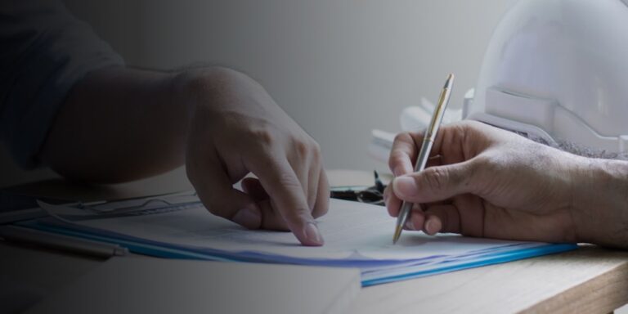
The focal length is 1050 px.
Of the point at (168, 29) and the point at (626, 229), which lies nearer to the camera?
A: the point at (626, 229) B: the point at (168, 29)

A

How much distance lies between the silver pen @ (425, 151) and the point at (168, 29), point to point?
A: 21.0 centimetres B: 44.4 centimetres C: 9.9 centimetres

B

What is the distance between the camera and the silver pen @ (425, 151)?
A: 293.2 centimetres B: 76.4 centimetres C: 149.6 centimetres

B

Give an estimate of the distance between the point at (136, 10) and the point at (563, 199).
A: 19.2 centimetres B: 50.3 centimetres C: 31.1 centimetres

B

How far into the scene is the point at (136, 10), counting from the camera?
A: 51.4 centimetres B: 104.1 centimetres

B

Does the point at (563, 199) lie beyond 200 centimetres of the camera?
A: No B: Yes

A

